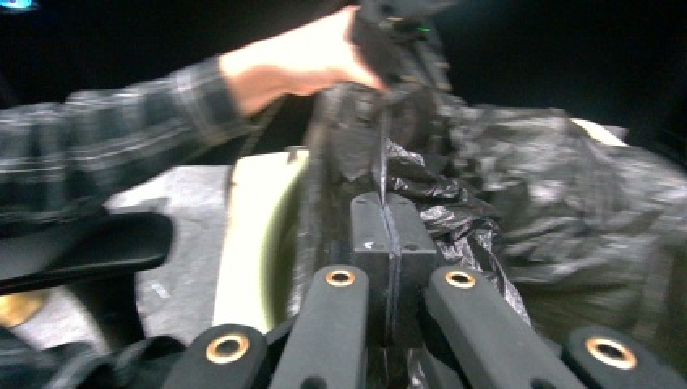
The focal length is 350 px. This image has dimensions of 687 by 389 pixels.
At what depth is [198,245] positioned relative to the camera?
1341 mm

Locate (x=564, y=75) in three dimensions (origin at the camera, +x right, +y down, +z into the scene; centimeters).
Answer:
(82.6, -44.3, 130.2)

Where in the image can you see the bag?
[454, 187]

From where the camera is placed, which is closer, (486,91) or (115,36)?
(115,36)

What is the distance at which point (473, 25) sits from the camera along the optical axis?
1.140 m

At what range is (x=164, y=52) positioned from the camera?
3.533ft

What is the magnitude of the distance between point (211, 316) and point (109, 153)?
35.80 inches

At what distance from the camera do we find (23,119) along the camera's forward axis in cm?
32.3

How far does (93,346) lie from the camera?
0.356 meters

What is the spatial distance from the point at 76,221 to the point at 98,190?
0.129 metres

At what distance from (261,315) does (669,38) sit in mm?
1639

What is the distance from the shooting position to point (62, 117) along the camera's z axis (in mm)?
328

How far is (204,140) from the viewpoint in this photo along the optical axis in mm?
349

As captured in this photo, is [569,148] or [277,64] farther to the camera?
[277,64]

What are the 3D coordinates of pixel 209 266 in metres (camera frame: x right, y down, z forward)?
(-0.478, 0.260, 1.264)

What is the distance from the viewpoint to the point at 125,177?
0.354 metres

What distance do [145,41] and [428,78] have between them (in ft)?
3.498

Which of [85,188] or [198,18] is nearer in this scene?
[85,188]
